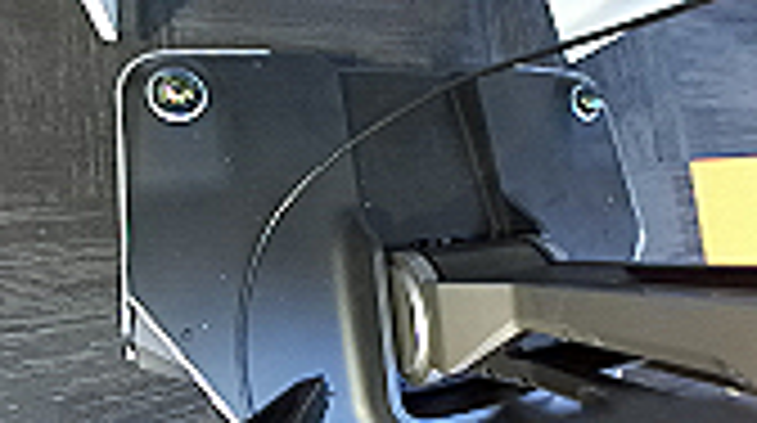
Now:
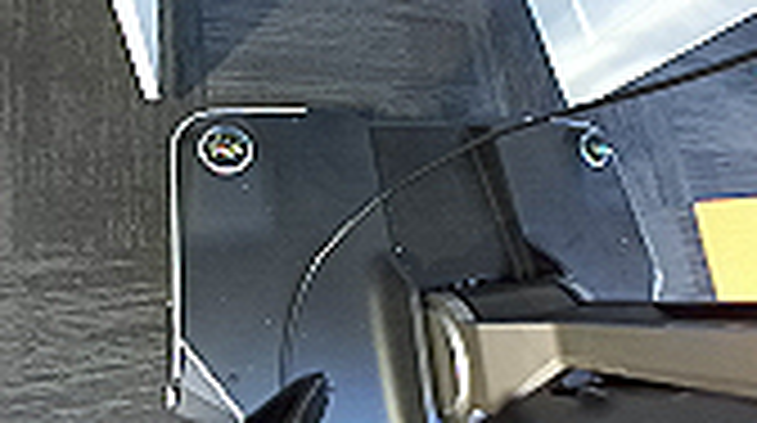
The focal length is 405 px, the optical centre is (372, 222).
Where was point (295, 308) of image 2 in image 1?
[254, 262]
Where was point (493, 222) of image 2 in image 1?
[472, 178]
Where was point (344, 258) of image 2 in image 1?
[307, 213]
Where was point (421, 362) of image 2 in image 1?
[384, 322]
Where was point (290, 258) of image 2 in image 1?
[248, 212]
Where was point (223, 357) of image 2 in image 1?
[175, 313]
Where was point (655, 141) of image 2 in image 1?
[656, 97]
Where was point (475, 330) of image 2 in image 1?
[435, 290]
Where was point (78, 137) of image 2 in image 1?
[34, 82]
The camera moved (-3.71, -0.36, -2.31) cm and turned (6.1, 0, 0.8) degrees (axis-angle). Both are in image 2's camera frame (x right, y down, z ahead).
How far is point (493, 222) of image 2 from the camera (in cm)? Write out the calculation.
Same point in image 1: (472, 178)
Lens distortion: small
Without the rotation = (472, 178) rotated by (-6.1, 0, -0.8) degrees = (471, 220)
Disparity in x = 471 - 493 = -22 px
Pixels from centre = 471 - 372 = 99 px
Depth = (focal length * move right - pixels from centre * move ahead) / disparity = (405 * (-3.71) - 99 * (-2.31)) / (-22) = (-1502.55 - (-228.69)) / (-22) = -1273.86 / (-22) = 57.9 cm
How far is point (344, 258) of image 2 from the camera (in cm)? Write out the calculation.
Same point in image 1: (307, 213)
Lens distortion: small
Without the rotation = (307, 213) rotated by (-6.1, 0, -0.8) degrees = (307, 257)
Disparity in x = 307 - 344 = -37 px
Pixels from centre = 307 - 372 = -65 px
Depth = (focal length * move right - pixels from centre * move ahead) / disparity = (405 * (-3.71) - (-65) * (-2.31)) / (-37) = (-1502.55 - 150.15) / (-37) = -1652.7 / (-37) = 44.7 cm
